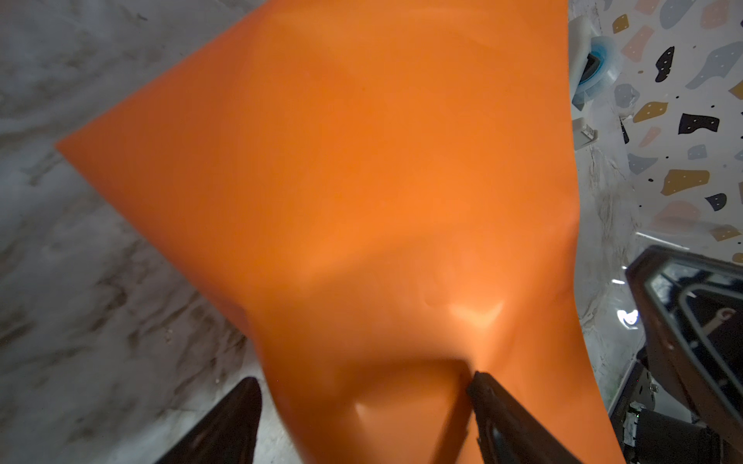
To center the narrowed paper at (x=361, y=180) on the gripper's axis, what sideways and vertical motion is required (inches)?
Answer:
left: 0.1 / up: 2.7
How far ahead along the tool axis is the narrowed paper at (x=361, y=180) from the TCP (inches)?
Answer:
0.4
